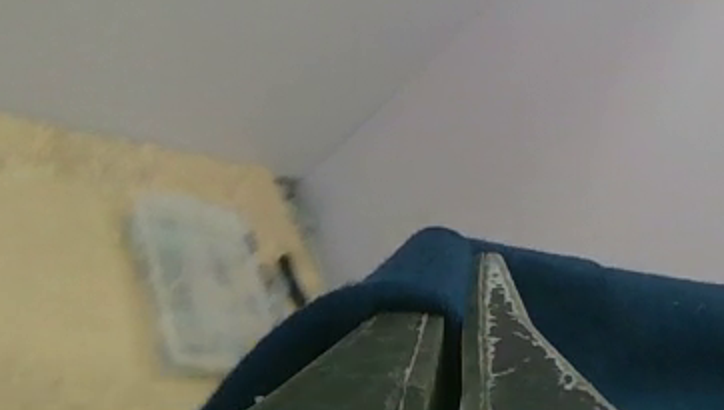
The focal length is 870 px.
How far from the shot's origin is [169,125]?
1072 millimetres

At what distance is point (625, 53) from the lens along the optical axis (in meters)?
0.970

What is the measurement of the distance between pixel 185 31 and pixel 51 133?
17.8 cm

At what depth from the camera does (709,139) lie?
88.9 centimetres

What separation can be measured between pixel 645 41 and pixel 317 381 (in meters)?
0.946

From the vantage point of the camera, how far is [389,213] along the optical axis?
117.6 centimetres

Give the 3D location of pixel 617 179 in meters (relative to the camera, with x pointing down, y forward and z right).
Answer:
(-0.029, 0.958, 0.292)

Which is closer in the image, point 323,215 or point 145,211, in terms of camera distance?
point 145,211

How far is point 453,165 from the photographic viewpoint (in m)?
1.116

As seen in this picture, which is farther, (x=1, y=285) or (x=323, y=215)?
(x=323, y=215)

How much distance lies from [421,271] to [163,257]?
86.9 centimetres

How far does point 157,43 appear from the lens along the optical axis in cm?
95.5

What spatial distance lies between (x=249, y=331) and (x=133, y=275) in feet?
0.453

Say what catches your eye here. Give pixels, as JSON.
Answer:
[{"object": "clear small box", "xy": [199, 281]}]

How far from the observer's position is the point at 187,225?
3.319 feet

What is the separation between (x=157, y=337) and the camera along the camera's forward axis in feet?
2.962

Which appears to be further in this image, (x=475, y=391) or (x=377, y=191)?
(x=377, y=191)

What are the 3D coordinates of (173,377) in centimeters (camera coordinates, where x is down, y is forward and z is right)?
(16.2, 89.0, -17.5)
